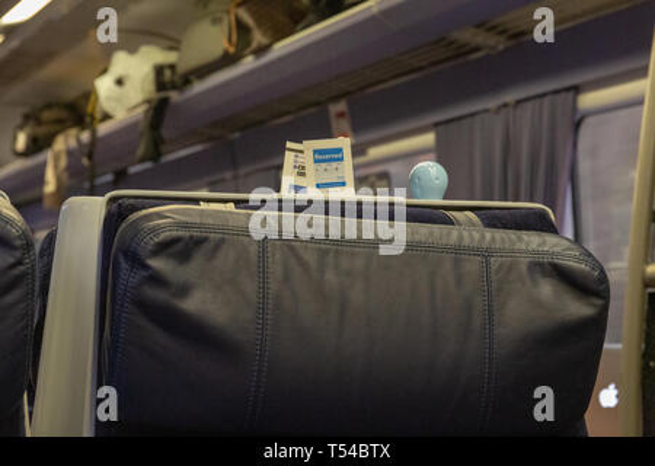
From this photo, how wide is the dark curtain @ x=511, y=152, in cm? Roughly is fine. Number only. 34
10 centimeters of clearance, enough for the reserved ticket card @ x=329, y=165? Reply YES or NO. YES
whats closer to the camera the reserved ticket card @ x=329, y=165 or the seat cushion @ x=347, y=332 seat cushion
Find the true width of the blue egg-shaped object. [cm] Roughly is fine. Number only. 4
